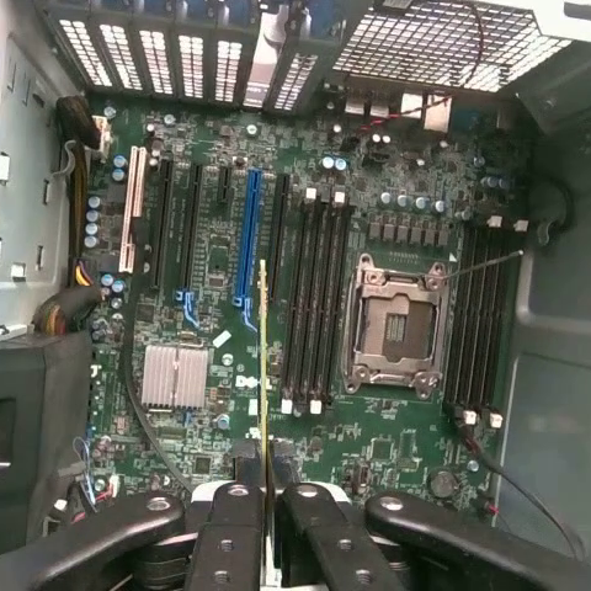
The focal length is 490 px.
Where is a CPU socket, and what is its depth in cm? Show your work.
Location: (397, 310)
Endpoints: (390, 384), (399, 273)
Size in pixels = √((399 − 390)² + (384 − 273)²) = 111 px
Actual size ≈ 8.3 cm
Distance from the camera = focal length × actual size ÷ size in pixels = 490 × 8.3 ÷ 111 = 36.6 cm
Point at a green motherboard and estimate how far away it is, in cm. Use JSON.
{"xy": [397, 190], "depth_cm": 35.9}
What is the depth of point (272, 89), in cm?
30.8
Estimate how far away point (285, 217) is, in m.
0.347
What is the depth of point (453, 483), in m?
0.368
